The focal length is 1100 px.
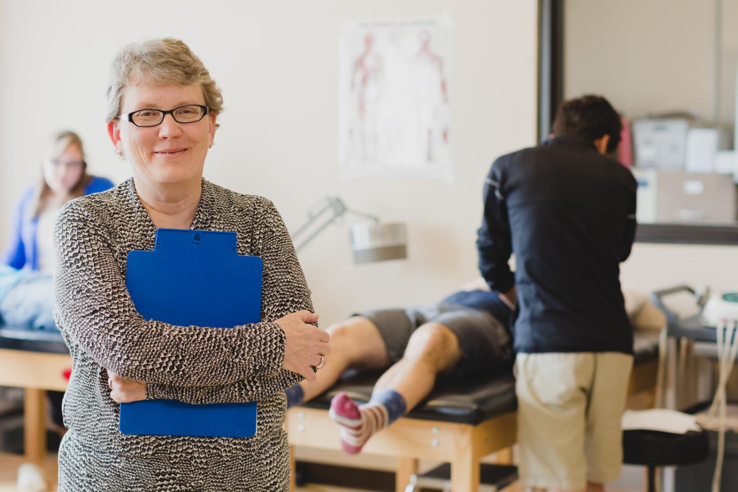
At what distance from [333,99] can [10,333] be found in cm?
153

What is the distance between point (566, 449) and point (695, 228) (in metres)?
1.30

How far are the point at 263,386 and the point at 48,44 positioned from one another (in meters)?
3.74

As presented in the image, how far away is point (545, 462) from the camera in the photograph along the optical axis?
9.43 ft

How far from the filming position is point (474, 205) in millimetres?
4078

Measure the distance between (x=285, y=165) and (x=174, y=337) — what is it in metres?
3.03

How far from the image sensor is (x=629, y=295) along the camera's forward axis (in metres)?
3.75

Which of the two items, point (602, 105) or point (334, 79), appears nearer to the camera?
point (602, 105)

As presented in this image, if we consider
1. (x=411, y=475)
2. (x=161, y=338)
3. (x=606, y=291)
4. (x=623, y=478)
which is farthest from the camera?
(x=623, y=478)

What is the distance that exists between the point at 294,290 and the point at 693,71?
116 inches

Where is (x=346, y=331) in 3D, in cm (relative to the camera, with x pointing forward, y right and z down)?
(321, -7, 25)

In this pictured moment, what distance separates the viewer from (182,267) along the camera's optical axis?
1379mm

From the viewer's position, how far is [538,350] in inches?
113

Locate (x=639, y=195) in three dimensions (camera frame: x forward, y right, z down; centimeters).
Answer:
(396, 97, -18)

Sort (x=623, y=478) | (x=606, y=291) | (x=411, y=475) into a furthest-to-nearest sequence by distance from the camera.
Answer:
(x=623, y=478) > (x=411, y=475) > (x=606, y=291)

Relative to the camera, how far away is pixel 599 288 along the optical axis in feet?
9.32

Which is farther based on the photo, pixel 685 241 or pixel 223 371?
pixel 685 241

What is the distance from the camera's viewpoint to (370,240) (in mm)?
3991

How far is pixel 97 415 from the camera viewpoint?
1396 millimetres

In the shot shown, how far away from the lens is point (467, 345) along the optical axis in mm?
3164

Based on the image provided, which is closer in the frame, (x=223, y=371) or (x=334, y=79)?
(x=223, y=371)

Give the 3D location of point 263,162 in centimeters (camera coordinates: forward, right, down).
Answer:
(438, -42, -33)

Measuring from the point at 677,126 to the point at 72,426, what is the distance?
9.98 feet
